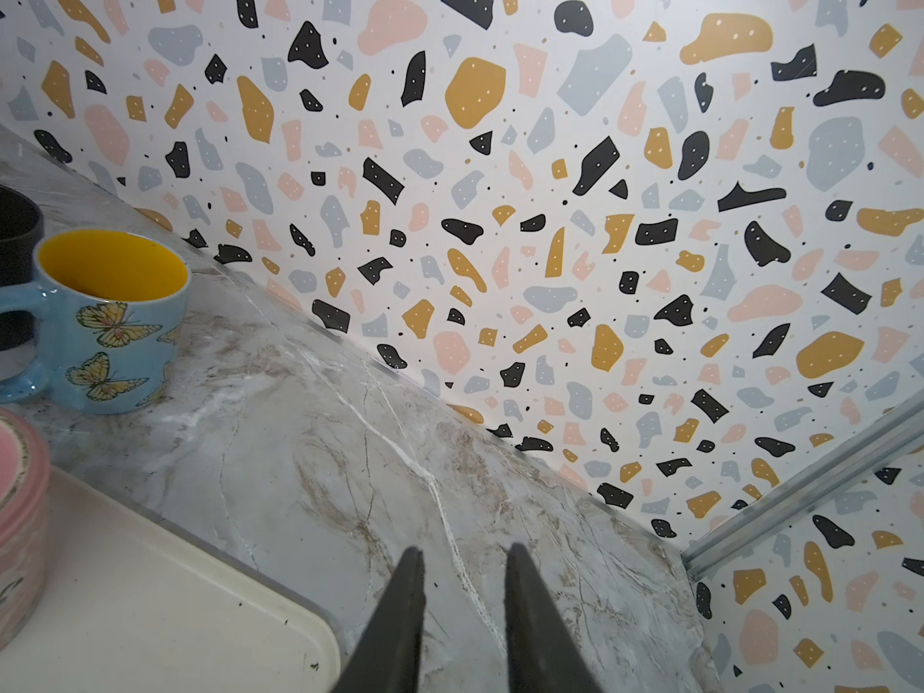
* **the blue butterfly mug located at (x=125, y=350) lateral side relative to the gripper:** Left
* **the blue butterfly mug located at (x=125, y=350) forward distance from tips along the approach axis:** 191mm
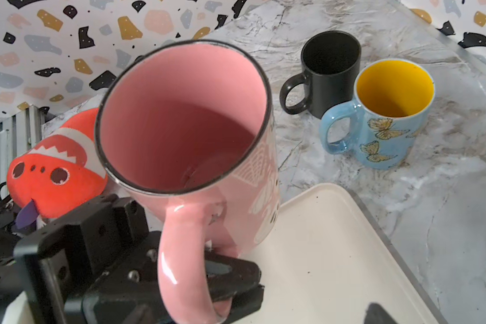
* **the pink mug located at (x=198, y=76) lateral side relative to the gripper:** Left
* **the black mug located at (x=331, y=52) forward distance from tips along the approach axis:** 402mm
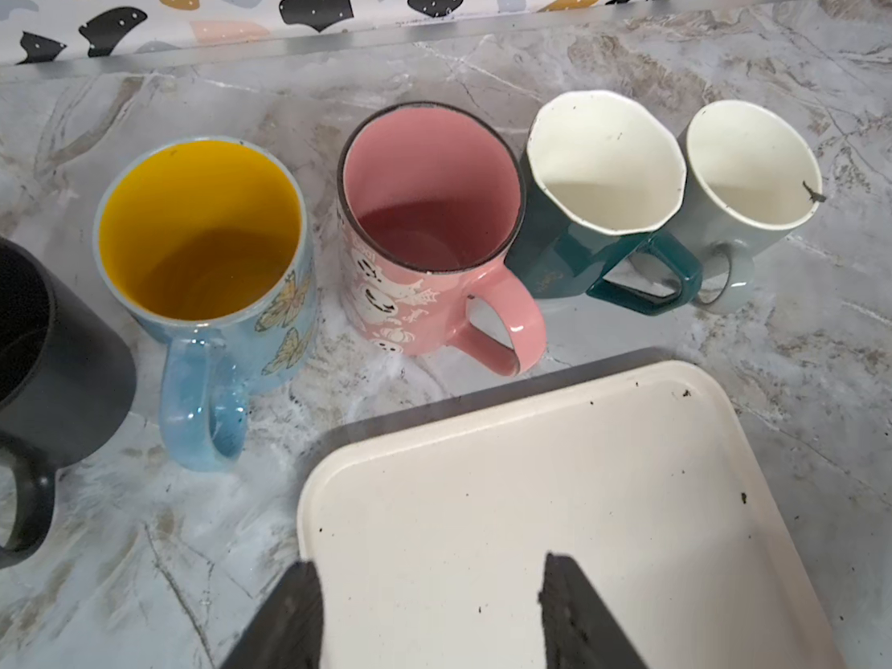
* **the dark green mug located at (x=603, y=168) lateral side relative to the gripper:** Right
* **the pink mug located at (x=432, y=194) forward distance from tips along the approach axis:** 236mm
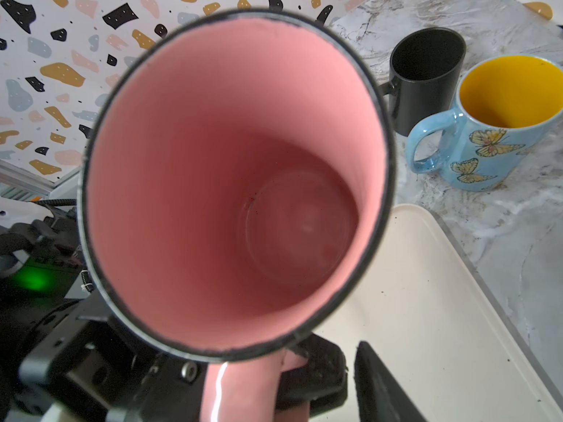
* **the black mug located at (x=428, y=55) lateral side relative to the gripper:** Right
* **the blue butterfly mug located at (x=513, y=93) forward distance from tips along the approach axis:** 214mm
